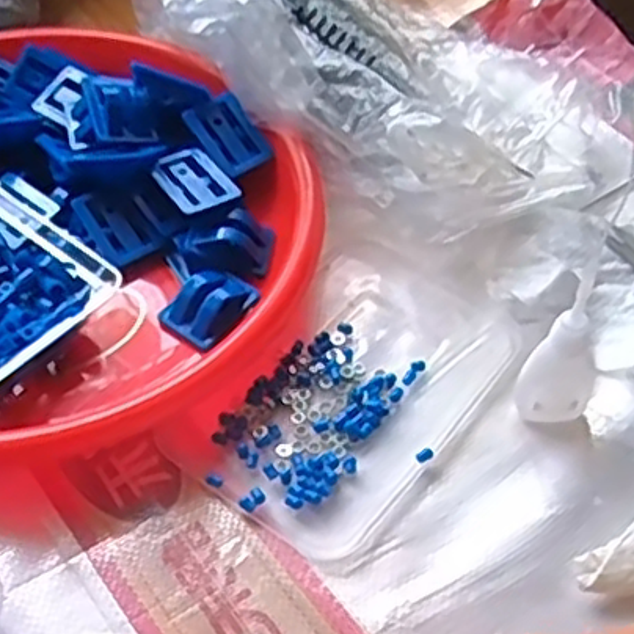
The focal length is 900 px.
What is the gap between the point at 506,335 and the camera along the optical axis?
18.18 inches

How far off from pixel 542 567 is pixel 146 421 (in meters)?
0.19

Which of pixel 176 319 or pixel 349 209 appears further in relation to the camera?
pixel 349 209

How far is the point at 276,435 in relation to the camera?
0.42m

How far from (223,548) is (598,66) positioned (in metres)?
0.42

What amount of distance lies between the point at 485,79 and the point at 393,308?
0.15 meters

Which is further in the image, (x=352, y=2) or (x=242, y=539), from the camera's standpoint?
(x=352, y=2)

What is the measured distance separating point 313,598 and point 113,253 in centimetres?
21.9

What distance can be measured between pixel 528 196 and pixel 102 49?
278 mm

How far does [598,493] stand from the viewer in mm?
399

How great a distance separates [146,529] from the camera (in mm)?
391

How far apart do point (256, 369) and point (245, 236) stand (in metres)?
0.08

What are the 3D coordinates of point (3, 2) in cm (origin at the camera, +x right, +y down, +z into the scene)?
(-20.4, -20.3, 61.5)

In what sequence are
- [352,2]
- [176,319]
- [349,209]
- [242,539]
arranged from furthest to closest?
1. [352,2]
2. [349,209]
3. [176,319]
4. [242,539]

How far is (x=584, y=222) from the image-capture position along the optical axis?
51.1 centimetres

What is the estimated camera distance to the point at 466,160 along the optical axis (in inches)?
18.88

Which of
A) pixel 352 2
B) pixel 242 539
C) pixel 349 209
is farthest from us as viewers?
pixel 352 2

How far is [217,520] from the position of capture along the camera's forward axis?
39.6cm

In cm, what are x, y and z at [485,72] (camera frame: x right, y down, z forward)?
(9.7, -13.9, 53.0)

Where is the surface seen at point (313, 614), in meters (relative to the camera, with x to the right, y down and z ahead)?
(-0.002, 0.124, 0.364)

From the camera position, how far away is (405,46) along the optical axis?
1.762ft

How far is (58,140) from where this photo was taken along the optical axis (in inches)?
20.45
